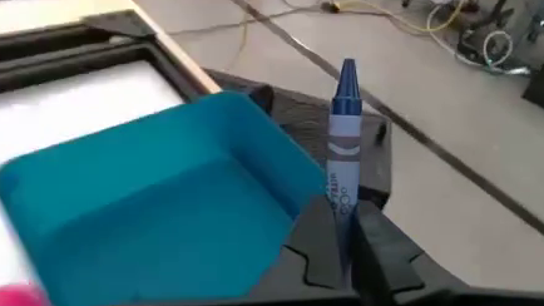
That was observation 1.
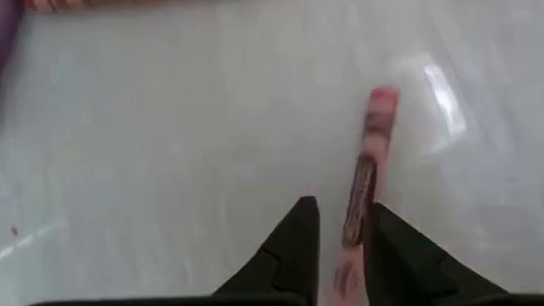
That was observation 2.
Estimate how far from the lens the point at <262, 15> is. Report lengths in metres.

Roughly 0.16 m.

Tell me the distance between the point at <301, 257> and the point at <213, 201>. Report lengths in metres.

Roughly 0.09 m.

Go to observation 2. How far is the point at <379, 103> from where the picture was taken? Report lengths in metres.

Roughly 0.14 m.

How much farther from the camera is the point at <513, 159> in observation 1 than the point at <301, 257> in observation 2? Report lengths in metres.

1.80 m.

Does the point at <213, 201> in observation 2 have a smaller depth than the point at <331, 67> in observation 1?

Yep.

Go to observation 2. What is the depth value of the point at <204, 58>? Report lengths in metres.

Roughly 0.16 m.

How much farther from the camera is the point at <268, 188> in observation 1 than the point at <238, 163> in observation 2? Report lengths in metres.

0.28 m.

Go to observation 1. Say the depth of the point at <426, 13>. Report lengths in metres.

Roughly 3.05 m.

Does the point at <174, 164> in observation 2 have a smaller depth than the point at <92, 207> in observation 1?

Yep.

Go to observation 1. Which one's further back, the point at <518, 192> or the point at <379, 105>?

The point at <379, 105>.

